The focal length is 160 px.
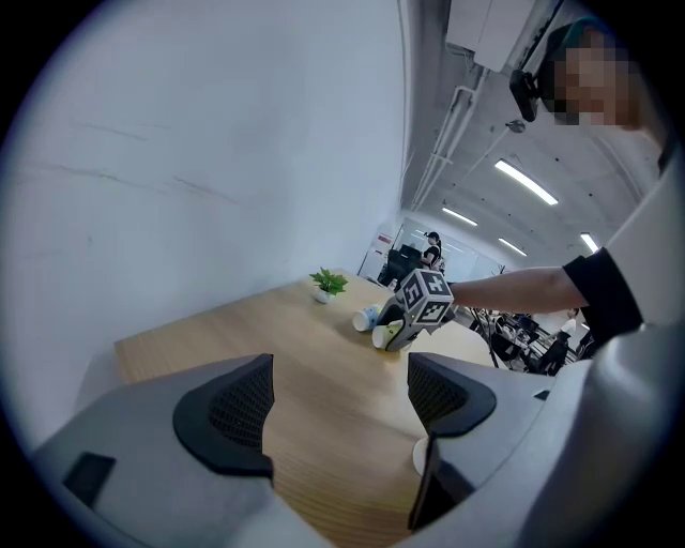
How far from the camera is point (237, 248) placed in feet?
1.08

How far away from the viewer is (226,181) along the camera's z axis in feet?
0.77

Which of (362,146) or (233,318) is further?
(362,146)

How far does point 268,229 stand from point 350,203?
0.61 meters

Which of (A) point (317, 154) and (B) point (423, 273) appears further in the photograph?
(A) point (317, 154)

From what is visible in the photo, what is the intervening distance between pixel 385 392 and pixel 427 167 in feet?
11.96

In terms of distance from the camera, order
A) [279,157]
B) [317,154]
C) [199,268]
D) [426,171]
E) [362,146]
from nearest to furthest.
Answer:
[199,268] < [279,157] < [317,154] < [362,146] < [426,171]

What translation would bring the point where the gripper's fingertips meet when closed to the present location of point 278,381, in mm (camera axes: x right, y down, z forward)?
(-102, 104, 92)

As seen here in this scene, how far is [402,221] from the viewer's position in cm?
473.0

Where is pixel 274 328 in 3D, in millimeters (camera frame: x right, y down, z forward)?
(-140, 108, 306)

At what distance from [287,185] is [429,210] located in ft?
17.55

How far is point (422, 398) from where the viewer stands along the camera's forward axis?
0.06m

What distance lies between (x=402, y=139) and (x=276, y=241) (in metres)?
1.85

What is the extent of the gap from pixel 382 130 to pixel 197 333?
126.1 centimetres

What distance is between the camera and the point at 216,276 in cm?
30.1

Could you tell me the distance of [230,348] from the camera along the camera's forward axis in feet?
0.70

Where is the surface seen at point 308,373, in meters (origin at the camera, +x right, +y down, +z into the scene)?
(-0.056, 0.162, 0.239)

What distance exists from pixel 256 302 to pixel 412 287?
13.65 inches

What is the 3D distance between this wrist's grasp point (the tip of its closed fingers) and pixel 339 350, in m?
0.24

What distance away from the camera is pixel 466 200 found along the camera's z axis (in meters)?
4.13

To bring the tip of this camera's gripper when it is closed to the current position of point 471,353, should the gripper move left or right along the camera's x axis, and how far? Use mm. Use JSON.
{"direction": "right", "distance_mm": 524}

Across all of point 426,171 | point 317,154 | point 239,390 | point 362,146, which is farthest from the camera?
point 426,171

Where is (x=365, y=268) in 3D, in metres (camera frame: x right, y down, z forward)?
(0.339, -0.106, 2.400)

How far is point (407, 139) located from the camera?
1576mm

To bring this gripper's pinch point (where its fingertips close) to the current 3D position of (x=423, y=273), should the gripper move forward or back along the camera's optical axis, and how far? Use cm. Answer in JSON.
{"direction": "forward", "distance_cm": 15.8}

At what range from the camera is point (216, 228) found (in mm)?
261

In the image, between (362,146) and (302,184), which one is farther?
(362,146)
